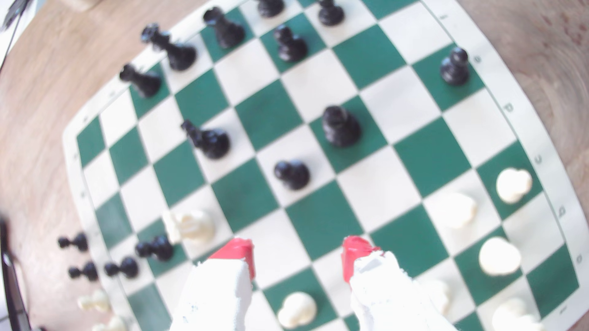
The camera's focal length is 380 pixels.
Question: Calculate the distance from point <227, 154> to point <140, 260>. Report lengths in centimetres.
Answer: 10.3 centimetres.

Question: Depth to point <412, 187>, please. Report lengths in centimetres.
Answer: 20.8 centimetres.

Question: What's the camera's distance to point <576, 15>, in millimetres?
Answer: 192 millimetres.

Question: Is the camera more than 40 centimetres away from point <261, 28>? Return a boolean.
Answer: False

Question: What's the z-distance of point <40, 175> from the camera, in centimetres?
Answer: 28.6 centimetres.

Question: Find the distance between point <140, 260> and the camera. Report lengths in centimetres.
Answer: 24.2 centimetres.

